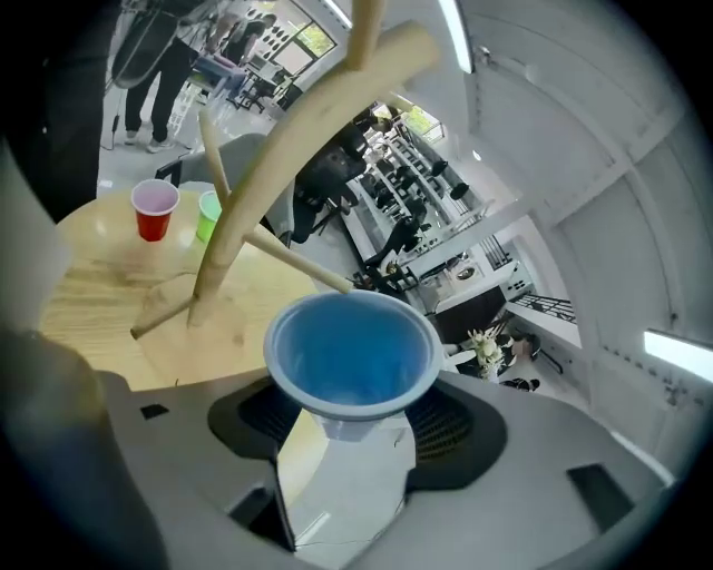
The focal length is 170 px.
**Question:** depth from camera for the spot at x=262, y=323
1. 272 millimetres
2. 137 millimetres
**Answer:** 1. 272 millimetres

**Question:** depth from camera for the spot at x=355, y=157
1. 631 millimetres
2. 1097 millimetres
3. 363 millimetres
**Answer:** 2. 1097 millimetres

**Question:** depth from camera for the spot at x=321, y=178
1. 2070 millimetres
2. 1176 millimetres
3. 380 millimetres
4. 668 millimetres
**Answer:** 2. 1176 millimetres

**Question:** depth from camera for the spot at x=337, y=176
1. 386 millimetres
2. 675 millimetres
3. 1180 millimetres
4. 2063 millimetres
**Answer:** 3. 1180 millimetres

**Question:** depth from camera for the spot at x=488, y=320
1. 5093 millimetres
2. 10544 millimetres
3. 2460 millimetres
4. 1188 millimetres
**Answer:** 1. 5093 millimetres

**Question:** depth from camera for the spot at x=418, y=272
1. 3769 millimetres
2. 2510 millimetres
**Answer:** 2. 2510 millimetres

